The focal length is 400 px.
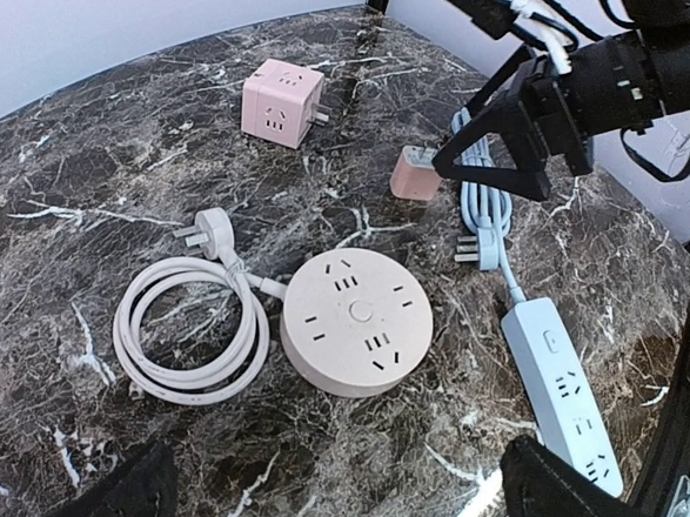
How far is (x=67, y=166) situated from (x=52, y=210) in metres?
0.06

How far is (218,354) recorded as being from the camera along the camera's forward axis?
253 millimetres

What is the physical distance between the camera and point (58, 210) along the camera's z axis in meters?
0.28

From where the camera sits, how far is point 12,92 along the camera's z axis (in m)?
0.34

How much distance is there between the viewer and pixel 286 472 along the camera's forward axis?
0.22 meters

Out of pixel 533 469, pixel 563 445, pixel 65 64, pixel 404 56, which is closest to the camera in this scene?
pixel 533 469

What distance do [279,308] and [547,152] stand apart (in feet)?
0.67

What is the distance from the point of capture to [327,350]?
24.1 centimetres

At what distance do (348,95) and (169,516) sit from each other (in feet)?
1.47

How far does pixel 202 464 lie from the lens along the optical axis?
0.21 meters

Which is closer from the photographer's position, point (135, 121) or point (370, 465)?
point (370, 465)

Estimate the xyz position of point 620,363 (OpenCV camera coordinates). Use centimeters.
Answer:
(26.1, 10.0, 31.4)

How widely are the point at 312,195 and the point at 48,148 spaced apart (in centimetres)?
27.3

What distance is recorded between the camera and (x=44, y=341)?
0.22 m

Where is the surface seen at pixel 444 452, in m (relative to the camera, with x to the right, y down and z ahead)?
(0.068, 0.131, 0.245)

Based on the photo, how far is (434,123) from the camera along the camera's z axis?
0.45 metres

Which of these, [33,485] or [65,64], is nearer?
[33,485]

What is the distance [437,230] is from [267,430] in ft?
0.73

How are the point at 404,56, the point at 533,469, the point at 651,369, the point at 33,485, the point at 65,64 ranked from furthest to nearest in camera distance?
the point at 404,56 > the point at 65,64 > the point at 651,369 > the point at 33,485 > the point at 533,469

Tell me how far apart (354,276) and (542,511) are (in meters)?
0.21

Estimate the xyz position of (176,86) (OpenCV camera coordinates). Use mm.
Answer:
(-189, -194, 400)

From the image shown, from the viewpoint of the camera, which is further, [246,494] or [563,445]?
[563,445]

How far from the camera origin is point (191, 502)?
0.20 meters
